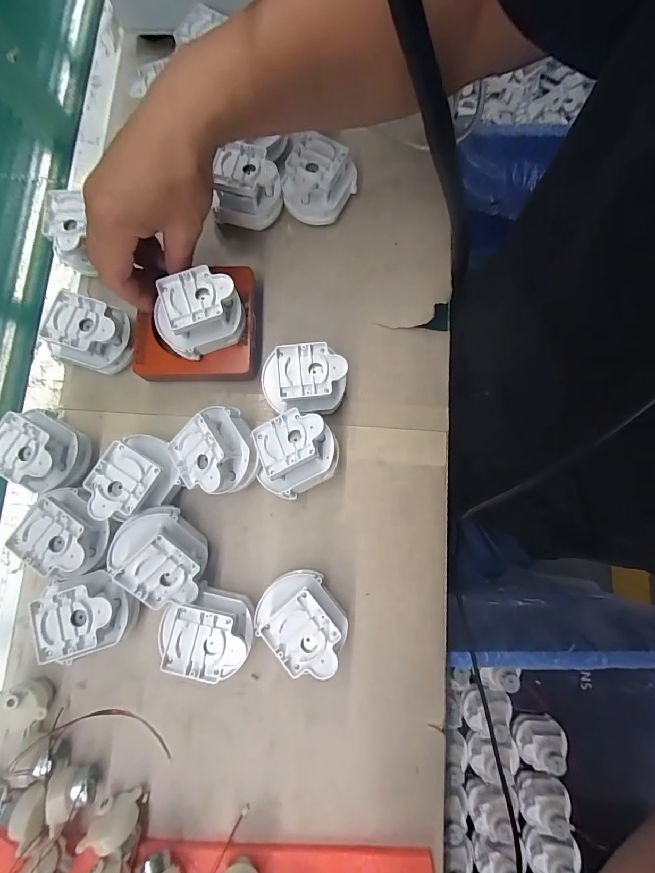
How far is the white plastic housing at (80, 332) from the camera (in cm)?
33.2
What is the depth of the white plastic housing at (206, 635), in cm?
29.2
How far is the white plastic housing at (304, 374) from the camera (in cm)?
32.6
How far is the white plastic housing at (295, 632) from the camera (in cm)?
29.3
